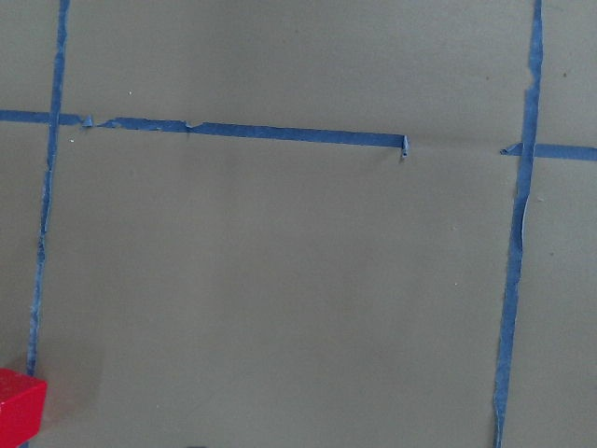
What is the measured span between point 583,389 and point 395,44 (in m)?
0.298

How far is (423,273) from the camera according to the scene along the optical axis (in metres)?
0.336

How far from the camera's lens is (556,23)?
12.74 inches

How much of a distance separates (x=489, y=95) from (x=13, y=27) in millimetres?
421

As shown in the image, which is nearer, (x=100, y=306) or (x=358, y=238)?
(x=358, y=238)

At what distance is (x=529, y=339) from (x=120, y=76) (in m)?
0.397

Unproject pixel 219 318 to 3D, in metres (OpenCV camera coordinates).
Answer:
(-0.067, 0.080, 0.361)

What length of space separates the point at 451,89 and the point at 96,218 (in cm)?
31.6

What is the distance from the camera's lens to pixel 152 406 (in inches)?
14.50

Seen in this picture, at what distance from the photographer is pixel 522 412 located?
12.75 inches

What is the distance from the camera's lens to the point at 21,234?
38.9 cm

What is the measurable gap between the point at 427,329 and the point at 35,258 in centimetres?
34.4

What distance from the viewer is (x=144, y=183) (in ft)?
1.221

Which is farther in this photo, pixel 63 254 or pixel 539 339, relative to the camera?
pixel 63 254

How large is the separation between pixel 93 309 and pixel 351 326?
224 millimetres

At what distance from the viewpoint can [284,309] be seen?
0.352 meters

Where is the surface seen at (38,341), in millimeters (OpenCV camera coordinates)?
(-234, 106, 385)

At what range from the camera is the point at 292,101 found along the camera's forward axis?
1.160 feet

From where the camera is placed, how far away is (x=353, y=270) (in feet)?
1.130

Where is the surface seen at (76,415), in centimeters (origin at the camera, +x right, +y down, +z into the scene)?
(-19.7, 17.0, 37.9)
